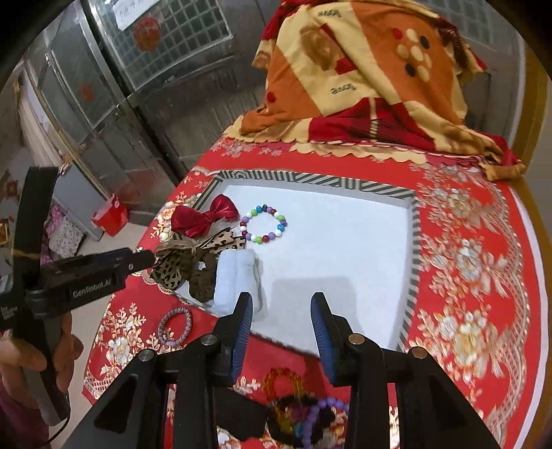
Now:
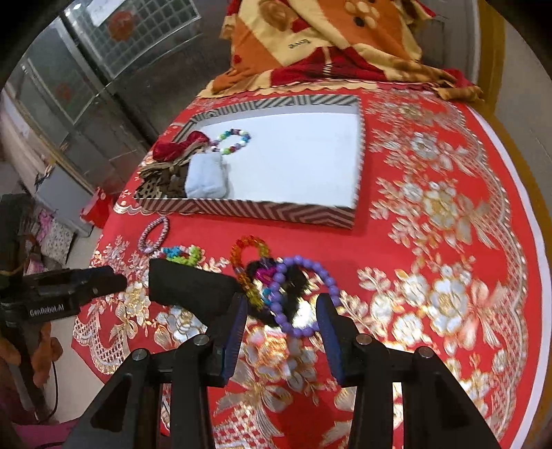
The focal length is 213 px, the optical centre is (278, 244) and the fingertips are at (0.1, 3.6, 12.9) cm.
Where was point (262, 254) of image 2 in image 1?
[296, 392]
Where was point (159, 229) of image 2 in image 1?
[181, 321]
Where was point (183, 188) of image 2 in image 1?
[211, 295]
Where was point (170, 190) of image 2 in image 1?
[193, 282]
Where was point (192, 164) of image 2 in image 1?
[221, 267]
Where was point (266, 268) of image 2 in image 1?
[300, 408]
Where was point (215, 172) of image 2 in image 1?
[248, 287]
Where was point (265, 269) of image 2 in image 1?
[298, 408]
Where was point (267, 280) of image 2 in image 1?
[300, 419]
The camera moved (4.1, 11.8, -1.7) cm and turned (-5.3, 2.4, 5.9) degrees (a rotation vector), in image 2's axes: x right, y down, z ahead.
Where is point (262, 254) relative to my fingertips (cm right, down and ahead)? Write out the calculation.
Same point in image 1: (296, 392)
Lens distortion: too large to triangulate
Depth by eye: about 20.9 cm
Right of the camera = (x - centre x) * depth / focal length = (262 - 278) * 20.9 / 213 = -1.6 cm
Down from the camera = (y - centre y) * depth / focal length = (254 - 244) * 20.9 / 213 = 1.0 cm
From the fingertips = (right, down, depth) - fingertips = (-1.6, 1.0, 20.9) - (0.1, 3.6, 12.9) = (-1.7, -2.6, 8.0) cm
Between the fingers? no
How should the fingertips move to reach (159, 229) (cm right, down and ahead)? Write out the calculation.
Same point in image 1: (181, 321)
Lens distortion: too large to triangulate
Depth by eye: about 28.0 cm
Right of the camera: about -17.6 cm
Down from the camera: about -2.3 cm
From the fingertips = (right, down, depth) - fingertips = (-17.6, -2.3, 28.0) - (0.1, 3.6, 12.9) = (-17.7, -5.9, 15.1) cm
Between the fingers? no
